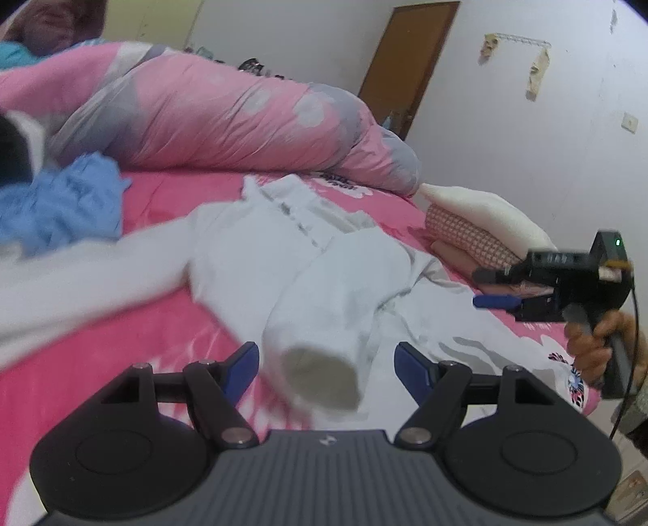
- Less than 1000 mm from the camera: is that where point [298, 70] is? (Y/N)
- N
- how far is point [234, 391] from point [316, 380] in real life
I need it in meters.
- Close to 0.119 m.
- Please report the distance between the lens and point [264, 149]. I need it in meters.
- That's 0.621 m.
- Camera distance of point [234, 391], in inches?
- I'd estimate 3.9 in.
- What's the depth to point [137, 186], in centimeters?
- The camera is 42.7 cm from point [137, 186].
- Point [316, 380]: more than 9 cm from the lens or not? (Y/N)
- Y
